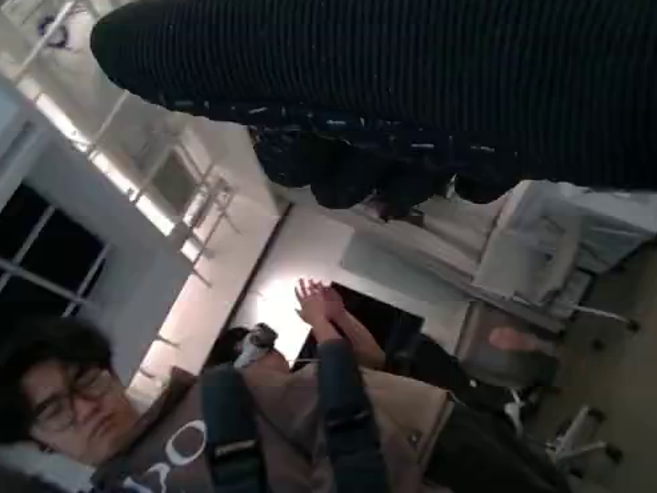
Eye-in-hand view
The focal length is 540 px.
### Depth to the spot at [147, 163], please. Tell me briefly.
That's 3.55 meters.

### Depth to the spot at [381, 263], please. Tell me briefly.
That's 4.58 meters.

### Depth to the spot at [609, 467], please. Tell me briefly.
That's 2.33 meters.

